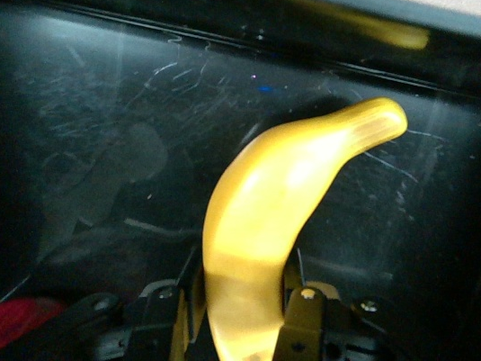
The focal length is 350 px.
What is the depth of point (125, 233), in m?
0.185
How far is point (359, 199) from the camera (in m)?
0.175
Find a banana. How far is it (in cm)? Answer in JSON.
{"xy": [273, 185], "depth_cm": 12.8}
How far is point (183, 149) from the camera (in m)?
0.172
